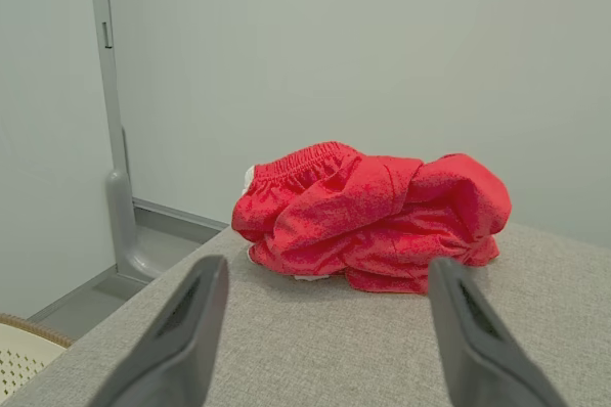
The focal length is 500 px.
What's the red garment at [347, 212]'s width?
The breadth of the red garment at [347, 212] is about 9.7 centimetres.
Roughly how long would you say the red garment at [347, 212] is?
The actual length of the red garment at [347, 212] is close to 18.6 centimetres.
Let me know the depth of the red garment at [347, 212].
The red garment at [347, 212] has a depth from the camera of 32.8 centimetres.
